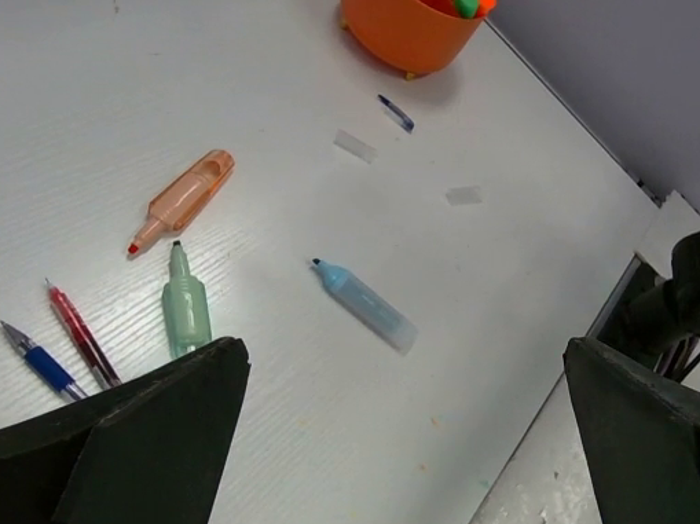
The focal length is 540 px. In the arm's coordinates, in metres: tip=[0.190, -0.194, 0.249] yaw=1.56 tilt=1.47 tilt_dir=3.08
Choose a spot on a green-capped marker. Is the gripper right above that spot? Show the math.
Green-capped marker: pixel (184, 304)
Where the gripper would land: (237, 501)
Gap right in the image ≈ -0.058 m
Gap up in the image ≈ 0.116 m
Image right, in the arm's axes = (cos(yaw), sin(yaw)) = (cos(1.56), sin(1.56)) = (0.011, 1.000)
Image up, in the arm's axes = (-sin(yaw), cos(yaw)) = (-1.000, 0.011)
Move = gap right * image right + gap up * image up = -0.058 * (0.011, 1.000) + 0.116 * (-1.000, 0.011) = (-0.117, -0.057) m
Goal = tip + move = (0.190, -0.194) + (-0.117, -0.057) = (0.073, -0.251) m
Length of the move = sqrt((-0.117)^2 + (-0.057)^2) = 0.130 m
Lined up (within 0.02 m)? 0.130 >= 0.02, so no
